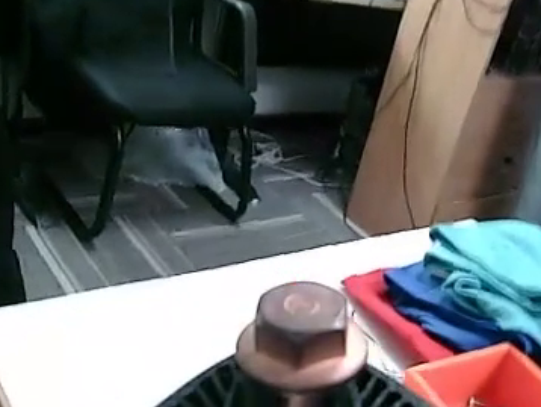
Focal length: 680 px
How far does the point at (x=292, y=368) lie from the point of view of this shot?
0.11 meters
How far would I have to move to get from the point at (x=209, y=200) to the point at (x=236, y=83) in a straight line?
0.40 meters
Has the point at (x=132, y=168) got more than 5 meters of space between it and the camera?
no
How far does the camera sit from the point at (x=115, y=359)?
0.47 meters
